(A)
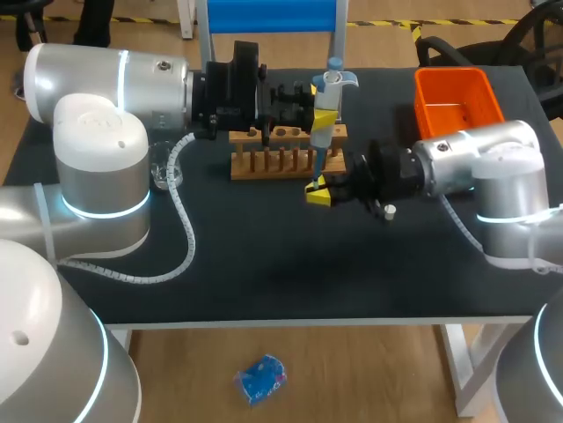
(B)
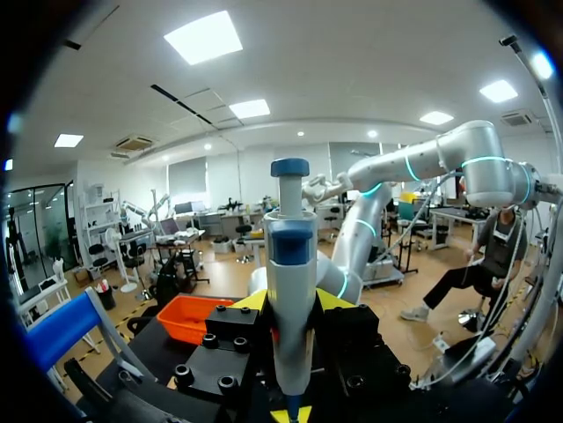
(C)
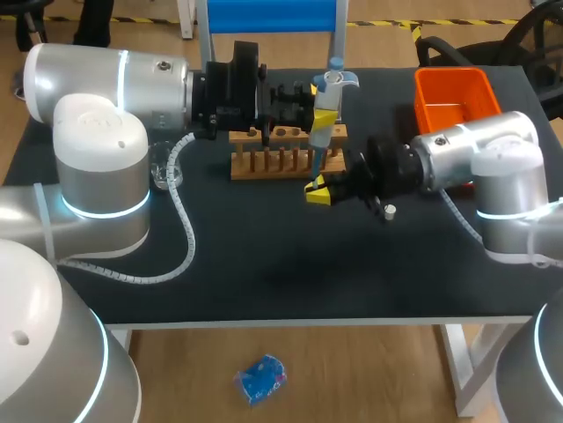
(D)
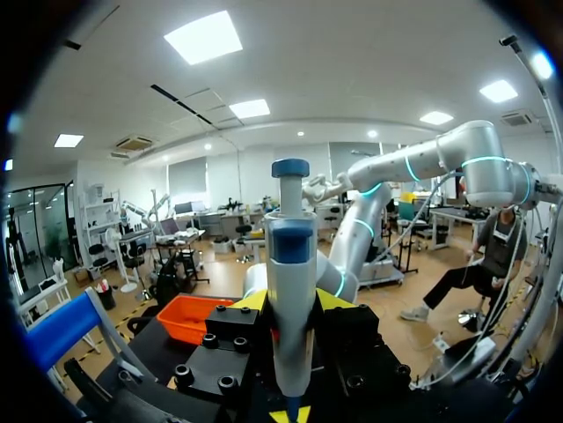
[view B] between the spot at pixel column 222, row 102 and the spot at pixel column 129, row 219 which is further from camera the spot at pixel column 129, row 219
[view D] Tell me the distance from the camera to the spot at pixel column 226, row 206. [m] 4.39 meters
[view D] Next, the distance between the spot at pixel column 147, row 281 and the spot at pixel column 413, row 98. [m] 5.24 meters
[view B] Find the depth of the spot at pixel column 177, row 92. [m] 1.65 meters
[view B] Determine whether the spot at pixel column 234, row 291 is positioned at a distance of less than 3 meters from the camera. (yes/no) yes
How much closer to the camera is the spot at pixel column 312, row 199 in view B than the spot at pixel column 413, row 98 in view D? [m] 0.32 meters
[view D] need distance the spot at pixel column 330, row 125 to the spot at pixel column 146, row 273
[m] 4.64 meters
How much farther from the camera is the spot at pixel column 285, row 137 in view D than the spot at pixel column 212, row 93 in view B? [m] 2.31 meters
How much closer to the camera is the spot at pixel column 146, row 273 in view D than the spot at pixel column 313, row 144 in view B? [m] 2.38 meters
